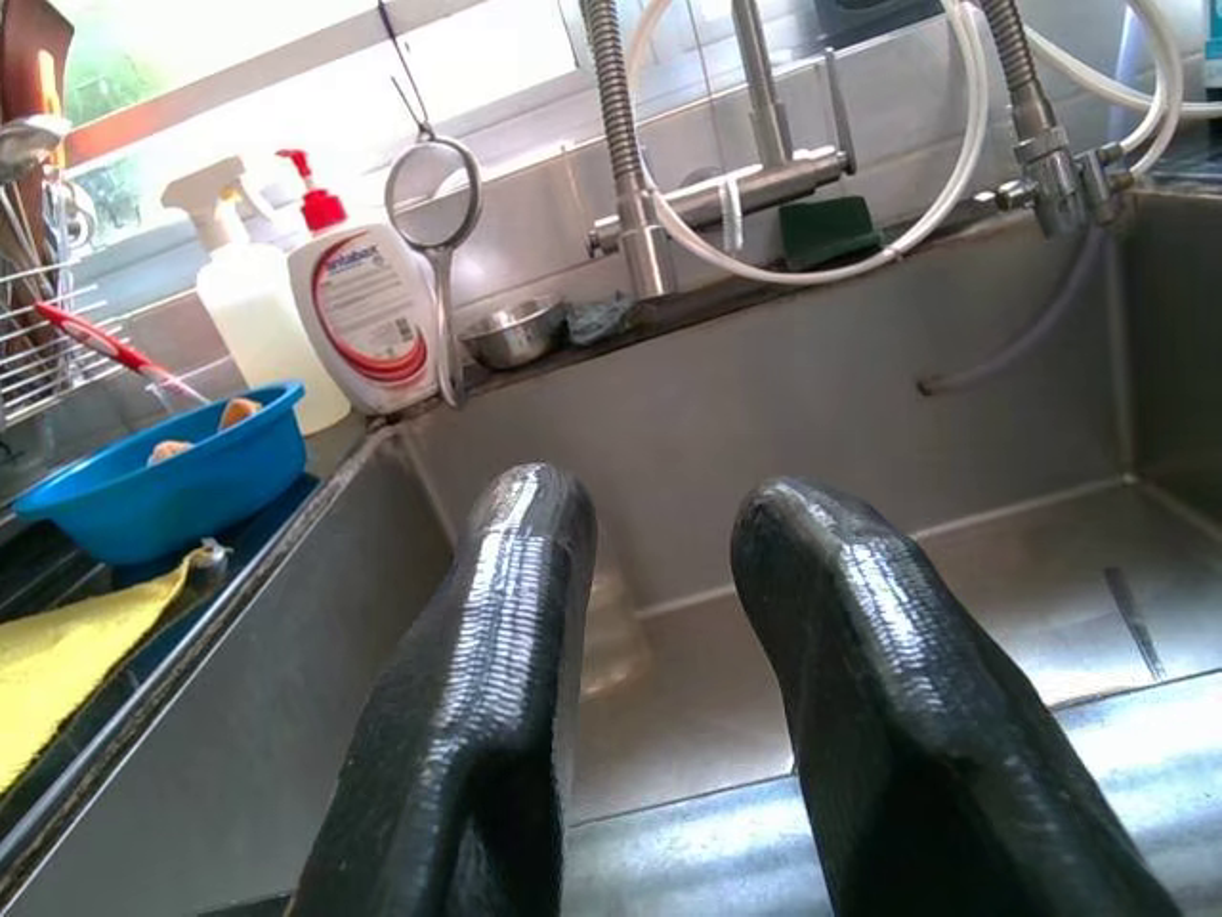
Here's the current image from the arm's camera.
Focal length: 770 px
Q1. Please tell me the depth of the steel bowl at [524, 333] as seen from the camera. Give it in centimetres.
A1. Approximately 54.1 centimetres.

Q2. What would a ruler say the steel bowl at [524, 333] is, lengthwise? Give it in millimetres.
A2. Approximately 70 millimetres.

